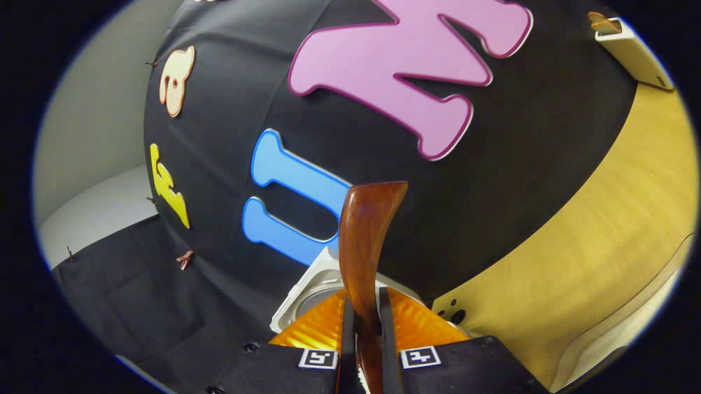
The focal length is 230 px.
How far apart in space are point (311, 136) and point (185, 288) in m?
0.85

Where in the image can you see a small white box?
[634,55]

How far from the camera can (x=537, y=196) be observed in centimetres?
33.6

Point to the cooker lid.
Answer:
[306,293]

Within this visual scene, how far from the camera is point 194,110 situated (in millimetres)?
431

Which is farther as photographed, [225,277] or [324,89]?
[225,277]

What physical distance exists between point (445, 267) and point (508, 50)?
1.672ft

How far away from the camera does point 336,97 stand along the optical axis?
1.075 feet

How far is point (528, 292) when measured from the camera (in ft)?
1.04

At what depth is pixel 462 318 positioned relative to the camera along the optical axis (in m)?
0.46

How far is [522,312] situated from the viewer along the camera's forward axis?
0.967ft

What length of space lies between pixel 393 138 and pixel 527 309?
18.10 inches

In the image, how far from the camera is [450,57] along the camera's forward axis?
24.5 cm

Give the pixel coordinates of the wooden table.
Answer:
(610, 234)

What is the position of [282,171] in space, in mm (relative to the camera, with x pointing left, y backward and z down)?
(130, -416, -56)

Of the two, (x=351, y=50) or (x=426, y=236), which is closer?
(x=351, y=50)

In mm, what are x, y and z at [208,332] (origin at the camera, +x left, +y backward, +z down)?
(525, -555, 559)

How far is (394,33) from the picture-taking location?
244 millimetres

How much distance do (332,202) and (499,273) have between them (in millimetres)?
457
